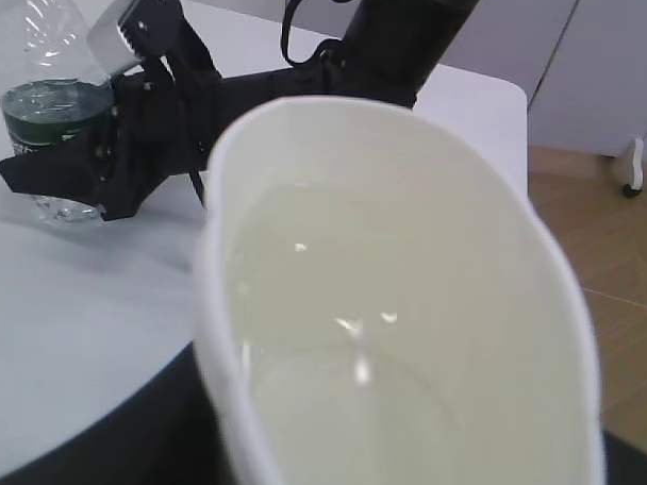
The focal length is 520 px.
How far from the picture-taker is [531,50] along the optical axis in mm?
1680

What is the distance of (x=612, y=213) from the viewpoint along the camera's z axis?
178.7 cm

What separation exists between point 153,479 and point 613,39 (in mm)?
1949

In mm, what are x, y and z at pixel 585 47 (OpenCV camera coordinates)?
(838, -624, 1660)

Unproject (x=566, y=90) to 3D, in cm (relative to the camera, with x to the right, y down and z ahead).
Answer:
(82.9, -51.7, 177.5)

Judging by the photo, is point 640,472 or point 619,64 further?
point 619,64

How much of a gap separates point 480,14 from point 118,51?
1576 millimetres

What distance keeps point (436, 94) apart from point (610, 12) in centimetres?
134.9

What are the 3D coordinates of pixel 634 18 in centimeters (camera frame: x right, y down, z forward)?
(95.4, -68.7, 158.8)

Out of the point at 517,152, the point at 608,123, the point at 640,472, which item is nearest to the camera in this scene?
the point at 640,472

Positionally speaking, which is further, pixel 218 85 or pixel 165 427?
pixel 218 85

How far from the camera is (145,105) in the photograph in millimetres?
311

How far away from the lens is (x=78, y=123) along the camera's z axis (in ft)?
1.004

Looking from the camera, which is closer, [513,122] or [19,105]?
[19,105]

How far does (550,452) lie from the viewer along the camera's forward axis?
0.071m

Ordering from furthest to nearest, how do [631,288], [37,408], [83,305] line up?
[631,288] > [83,305] > [37,408]

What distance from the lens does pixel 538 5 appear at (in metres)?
1.578

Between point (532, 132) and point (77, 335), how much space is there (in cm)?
188.6

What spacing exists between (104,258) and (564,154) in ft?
6.541

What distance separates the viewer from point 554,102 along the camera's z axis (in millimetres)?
1808

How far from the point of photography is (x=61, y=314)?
1.069 ft

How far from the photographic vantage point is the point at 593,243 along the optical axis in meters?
1.667

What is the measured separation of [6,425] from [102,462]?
0.834ft
